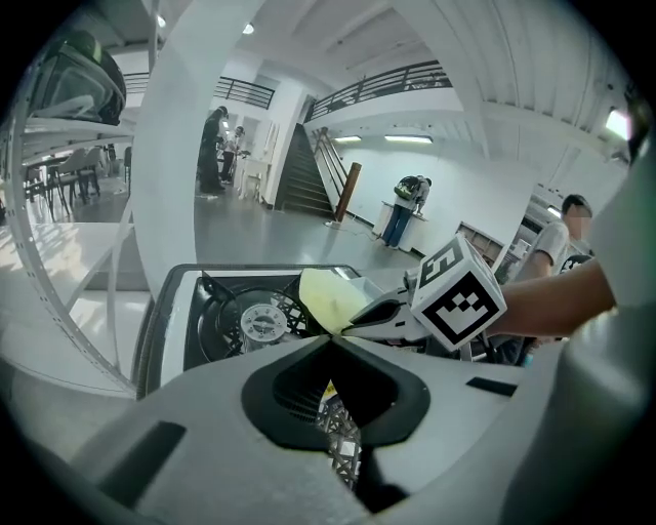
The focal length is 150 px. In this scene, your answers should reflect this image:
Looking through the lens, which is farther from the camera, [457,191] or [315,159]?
[315,159]

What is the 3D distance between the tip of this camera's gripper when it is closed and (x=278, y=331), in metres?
0.137

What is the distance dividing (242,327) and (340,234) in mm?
2618

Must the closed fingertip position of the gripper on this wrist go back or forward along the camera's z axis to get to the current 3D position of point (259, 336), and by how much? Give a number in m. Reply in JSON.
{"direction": "forward", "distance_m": 0.080}

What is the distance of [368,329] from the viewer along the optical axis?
0.603 ft

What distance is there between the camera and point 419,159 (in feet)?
9.325

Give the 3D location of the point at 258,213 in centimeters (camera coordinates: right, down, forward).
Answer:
(-111.6, -75.1, 234.0)

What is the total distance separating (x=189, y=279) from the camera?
0.725 feet

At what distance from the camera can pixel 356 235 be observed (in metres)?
2.960

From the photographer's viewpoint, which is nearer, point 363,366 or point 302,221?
point 363,366

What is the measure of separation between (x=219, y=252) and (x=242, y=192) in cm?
188.9

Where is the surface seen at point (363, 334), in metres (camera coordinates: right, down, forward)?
(0.046, 0.096, 0.184)

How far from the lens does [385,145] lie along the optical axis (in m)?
3.365

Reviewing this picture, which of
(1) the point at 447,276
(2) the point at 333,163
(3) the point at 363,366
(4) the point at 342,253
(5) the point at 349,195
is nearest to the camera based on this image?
(3) the point at 363,366

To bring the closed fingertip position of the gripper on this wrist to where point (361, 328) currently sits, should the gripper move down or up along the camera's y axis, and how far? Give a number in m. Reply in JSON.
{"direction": "down", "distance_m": 0.039}

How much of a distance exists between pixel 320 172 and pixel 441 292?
449.7 cm

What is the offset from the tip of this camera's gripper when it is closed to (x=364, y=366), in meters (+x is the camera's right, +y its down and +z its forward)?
(0.012, 0.003, -0.039)

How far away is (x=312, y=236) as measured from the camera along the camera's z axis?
2287mm

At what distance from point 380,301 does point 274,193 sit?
269.3 centimetres

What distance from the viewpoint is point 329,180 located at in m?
3.682

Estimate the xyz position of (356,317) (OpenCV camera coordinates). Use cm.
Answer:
(4.4, 8.8, 22.6)

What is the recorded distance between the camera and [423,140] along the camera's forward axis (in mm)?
2407

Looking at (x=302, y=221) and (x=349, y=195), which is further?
(x=349, y=195)

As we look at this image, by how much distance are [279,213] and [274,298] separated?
2.622 meters

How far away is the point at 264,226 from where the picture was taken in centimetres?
207.1

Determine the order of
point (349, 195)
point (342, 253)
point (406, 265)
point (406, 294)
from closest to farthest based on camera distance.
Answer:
point (406, 294) → point (342, 253) → point (406, 265) → point (349, 195)

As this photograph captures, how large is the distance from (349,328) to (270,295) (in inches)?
5.72
